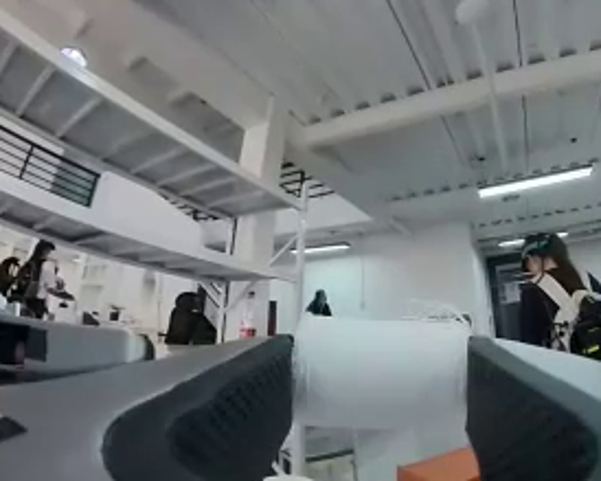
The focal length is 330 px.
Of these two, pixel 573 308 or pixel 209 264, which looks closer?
pixel 573 308

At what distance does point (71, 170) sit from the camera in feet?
22.957

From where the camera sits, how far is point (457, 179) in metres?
3.847

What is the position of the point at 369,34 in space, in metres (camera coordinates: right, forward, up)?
(0.414, 1.878, 1.361)

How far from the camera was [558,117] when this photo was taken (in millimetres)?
2348

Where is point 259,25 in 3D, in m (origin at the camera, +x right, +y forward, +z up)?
(-0.329, 1.936, 1.401)

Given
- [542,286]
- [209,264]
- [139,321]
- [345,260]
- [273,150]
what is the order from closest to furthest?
[542,286], [209,264], [273,150], [139,321], [345,260]

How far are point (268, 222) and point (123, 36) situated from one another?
1.601 m

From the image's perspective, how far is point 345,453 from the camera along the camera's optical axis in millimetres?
1955

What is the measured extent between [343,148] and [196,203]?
5.933 ft

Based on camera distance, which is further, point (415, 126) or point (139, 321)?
point (139, 321)

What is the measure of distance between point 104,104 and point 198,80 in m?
1.217

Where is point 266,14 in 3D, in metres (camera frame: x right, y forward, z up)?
(-0.280, 1.839, 1.421)

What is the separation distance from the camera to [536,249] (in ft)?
4.477

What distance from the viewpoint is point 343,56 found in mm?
2114

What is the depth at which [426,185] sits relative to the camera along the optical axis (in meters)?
4.128

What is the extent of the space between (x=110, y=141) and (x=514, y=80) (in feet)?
8.480

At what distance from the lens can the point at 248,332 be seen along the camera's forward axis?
191.9 centimetres

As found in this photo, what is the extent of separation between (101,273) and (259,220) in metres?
4.423

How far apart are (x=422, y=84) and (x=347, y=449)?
8.745 ft

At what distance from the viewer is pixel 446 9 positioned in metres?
1.571

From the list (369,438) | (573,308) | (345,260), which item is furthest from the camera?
(345,260)

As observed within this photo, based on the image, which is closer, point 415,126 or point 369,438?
point 415,126
